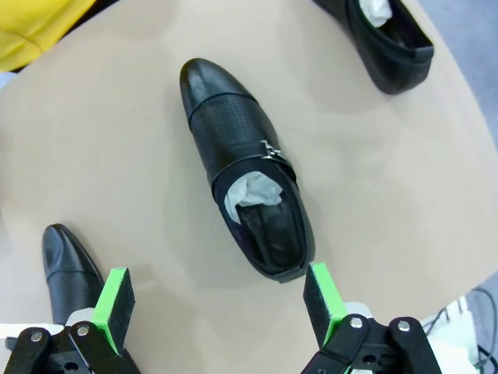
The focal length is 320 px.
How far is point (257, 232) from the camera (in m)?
0.307
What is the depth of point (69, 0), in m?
0.506
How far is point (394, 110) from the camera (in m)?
0.352
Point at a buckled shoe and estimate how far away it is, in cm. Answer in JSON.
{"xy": [236, 128], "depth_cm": 32.6}
